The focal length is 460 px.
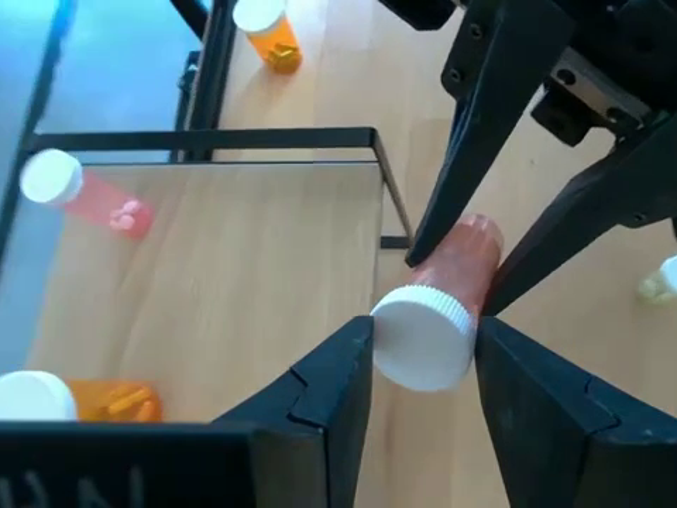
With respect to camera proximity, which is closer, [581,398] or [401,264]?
[581,398]

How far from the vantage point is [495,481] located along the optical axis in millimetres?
325

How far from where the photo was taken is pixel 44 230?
145.2 cm

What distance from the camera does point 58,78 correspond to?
63.86 inches

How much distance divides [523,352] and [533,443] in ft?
0.05

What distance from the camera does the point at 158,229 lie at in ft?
0.92

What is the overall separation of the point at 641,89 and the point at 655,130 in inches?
0.97

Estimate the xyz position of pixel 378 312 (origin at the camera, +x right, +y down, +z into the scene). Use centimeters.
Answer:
(1.0, 1.5, 11.7)

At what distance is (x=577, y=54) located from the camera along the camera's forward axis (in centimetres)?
13.9

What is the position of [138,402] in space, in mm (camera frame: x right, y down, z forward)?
(-99, 75, 238)

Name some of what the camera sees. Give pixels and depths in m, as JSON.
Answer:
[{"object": "pink medicine bottle", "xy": [433, 305], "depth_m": 0.110}]

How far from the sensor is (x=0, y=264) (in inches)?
57.17

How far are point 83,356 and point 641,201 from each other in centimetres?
28.6

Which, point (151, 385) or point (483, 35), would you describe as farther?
point (151, 385)

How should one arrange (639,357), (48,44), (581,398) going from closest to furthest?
(581,398), (639,357), (48,44)

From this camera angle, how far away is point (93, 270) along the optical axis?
0.28 m

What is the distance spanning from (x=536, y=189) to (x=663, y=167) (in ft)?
0.88

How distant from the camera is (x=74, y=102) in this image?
157.5 cm
